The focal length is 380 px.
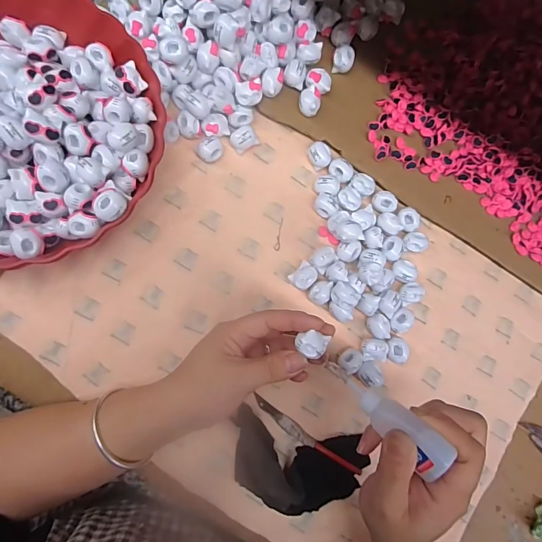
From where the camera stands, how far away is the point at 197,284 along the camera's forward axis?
0.359 m

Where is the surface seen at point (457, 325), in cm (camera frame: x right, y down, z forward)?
(19.0, 5.5, 38.9)

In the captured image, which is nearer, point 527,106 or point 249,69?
point 249,69

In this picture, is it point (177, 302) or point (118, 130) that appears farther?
point (177, 302)

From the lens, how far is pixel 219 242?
368 mm

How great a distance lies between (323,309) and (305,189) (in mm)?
123

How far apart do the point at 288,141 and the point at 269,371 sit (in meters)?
0.235

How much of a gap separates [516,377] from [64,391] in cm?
43.4

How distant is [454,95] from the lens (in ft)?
1.326

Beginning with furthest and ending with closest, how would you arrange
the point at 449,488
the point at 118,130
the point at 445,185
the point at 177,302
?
the point at 445,185 > the point at 177,302 > the point at 118,130 > the point at 449,488

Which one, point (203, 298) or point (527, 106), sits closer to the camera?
point (203, 298)

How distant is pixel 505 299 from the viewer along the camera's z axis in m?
0.396

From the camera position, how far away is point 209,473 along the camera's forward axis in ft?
1.112

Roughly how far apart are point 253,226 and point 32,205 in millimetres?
187

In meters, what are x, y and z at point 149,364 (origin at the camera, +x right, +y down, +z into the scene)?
(-0.109, 0.084, 0.344)

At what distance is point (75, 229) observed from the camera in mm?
309

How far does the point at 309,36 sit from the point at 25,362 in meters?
0.400

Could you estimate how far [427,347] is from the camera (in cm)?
38.0

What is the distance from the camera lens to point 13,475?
11.21 inches

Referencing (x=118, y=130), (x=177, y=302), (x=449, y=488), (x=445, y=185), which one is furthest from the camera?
(x=445, y=185)

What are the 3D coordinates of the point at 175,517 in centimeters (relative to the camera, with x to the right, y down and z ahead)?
(-8.2, 21.2, 32.8)

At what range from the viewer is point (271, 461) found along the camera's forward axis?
0.347m

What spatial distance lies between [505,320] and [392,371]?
0.442 ft
